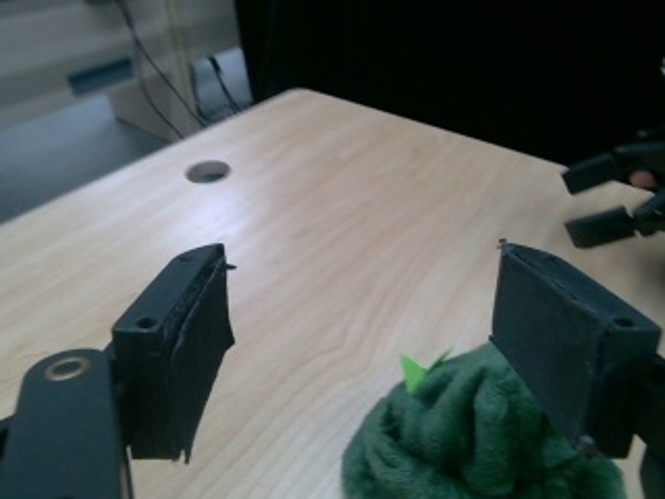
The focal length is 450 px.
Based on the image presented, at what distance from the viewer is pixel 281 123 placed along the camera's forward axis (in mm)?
586

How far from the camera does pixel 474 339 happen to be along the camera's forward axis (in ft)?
1.059

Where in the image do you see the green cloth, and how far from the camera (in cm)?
(468, 441), 18.1 cm

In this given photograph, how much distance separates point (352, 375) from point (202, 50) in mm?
1400

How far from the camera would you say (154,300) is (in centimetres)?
7.5

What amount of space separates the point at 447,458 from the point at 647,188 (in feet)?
0.999

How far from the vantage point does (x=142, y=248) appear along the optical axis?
0.399 m

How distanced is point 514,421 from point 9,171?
1.854m

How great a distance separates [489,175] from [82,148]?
5.372ft

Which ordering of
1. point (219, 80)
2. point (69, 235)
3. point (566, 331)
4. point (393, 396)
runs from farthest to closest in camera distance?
1. point (219, 80)
2. point (69, 235)
3. point (393, 396)
4. point (566, 331)

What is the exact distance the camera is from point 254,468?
25.3cm

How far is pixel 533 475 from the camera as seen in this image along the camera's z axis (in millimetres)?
186

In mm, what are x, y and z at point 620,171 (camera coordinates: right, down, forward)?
(234, -63, 373)

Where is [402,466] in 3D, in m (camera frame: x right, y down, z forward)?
(0.029, 0.092, 0.191)

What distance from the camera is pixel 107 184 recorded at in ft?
1.577

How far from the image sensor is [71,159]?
159.6 cm

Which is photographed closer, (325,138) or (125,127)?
(325,138)

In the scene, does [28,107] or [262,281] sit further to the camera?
[28,107]
